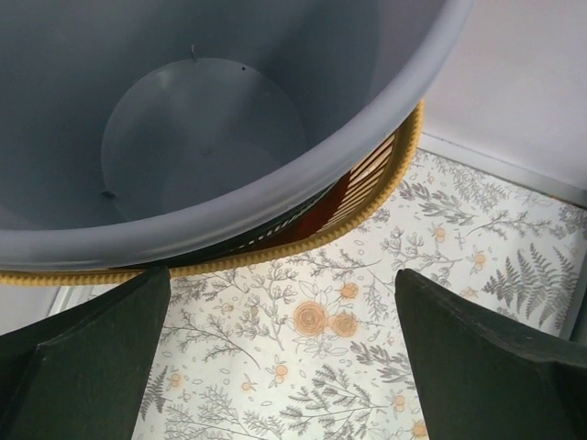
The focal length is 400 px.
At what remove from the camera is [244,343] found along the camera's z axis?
44.2 centimetres

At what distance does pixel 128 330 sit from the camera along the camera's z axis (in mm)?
109

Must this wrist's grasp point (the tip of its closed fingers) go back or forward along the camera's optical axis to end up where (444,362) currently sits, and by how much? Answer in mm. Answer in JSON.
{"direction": "back", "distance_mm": 45}

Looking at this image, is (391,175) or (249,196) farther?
(391,175)

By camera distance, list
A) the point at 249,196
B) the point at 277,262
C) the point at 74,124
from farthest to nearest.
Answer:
the point at 277,262 > the point at 74,124 > the point at 249,196

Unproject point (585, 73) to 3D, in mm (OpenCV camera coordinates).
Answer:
(246, -123, 332)

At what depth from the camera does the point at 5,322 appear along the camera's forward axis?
1.247 ft

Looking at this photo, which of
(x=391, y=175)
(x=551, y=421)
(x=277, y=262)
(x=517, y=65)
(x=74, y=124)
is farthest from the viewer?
(x=277, y=262)

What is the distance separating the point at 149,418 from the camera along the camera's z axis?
42.0cm

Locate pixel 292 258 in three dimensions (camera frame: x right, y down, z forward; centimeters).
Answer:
(-0.2, 4.6, 46.3)

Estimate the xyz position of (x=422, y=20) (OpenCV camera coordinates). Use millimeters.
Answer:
(37, -58, 114)

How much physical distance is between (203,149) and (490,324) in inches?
13.24

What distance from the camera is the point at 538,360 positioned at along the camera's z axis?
0.216ft

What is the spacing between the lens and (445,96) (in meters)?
0.425

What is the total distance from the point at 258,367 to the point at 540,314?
1.138 ft

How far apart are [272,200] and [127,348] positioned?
0.195 ft

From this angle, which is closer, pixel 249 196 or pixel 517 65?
pixel 249 196

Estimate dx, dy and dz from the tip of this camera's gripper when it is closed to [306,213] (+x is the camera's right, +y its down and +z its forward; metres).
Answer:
(0.010, -0.023, 0.032)

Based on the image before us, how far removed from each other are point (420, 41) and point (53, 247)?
107mm

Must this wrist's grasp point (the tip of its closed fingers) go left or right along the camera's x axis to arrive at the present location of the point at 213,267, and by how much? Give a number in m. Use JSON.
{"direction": "left", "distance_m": 0.029}

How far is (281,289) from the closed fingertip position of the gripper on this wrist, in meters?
0.313

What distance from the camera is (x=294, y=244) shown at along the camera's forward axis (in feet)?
0.546

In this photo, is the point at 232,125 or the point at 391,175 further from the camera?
the point at 232,125

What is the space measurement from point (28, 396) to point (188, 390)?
40.0 centimetres

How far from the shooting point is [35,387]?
0.068 m

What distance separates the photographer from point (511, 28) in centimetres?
31.4

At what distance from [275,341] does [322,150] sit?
0.383 m
